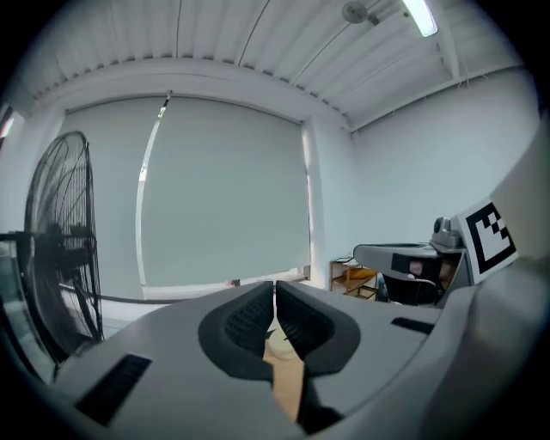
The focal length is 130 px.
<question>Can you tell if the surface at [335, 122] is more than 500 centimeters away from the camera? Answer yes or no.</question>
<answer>no</answer>
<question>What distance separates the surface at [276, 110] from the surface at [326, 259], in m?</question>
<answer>approximately 2.156 meters</answer>
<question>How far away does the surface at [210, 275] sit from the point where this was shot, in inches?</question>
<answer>approximately 43.5 inches</answer>
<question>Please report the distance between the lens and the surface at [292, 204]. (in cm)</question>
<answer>approximately 160.3 centimeters</answer>
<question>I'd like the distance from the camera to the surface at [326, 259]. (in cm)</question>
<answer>approximately 149.5 centimeters</answer>
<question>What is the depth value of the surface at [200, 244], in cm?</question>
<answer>approximately 110.1 centimeters</answer>
